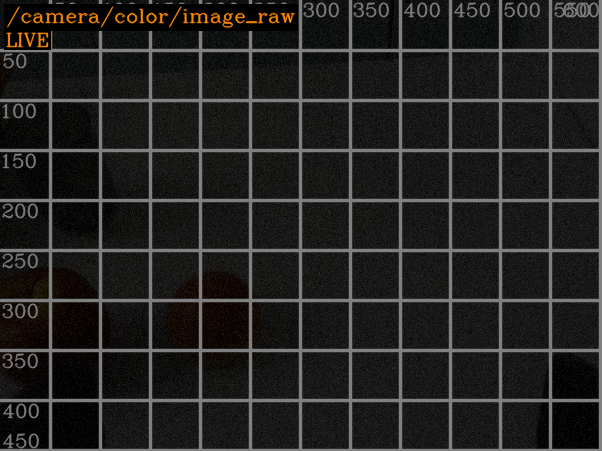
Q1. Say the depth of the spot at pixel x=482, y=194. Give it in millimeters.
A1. 528 mm

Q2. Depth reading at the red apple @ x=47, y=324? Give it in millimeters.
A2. 364 mm

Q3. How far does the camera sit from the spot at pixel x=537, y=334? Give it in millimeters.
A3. 433 mm

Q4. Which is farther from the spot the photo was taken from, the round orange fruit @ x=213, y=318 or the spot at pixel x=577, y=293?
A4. the spot at pixel x=577, y=293

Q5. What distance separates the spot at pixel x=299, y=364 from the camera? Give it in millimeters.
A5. 420 mm

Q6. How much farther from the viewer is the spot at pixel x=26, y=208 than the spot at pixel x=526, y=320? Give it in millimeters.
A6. 91 mm

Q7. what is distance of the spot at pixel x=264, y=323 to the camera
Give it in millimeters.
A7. 443 mm

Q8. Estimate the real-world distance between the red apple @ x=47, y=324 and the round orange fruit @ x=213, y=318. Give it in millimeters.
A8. 103 mm

